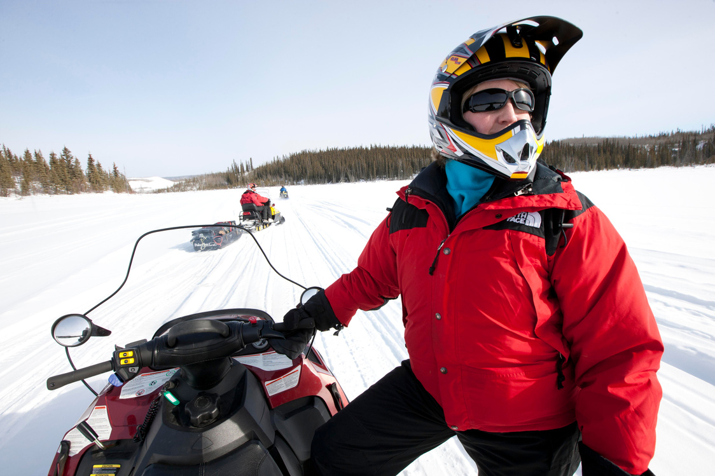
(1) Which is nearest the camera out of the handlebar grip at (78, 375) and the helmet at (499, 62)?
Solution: That's the handlebar grip.
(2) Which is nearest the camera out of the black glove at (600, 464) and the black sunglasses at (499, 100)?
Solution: That's the black glove.
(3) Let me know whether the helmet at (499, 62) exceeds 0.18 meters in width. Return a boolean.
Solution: true
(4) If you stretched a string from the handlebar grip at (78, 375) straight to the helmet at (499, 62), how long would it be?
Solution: approx 973 millimeters
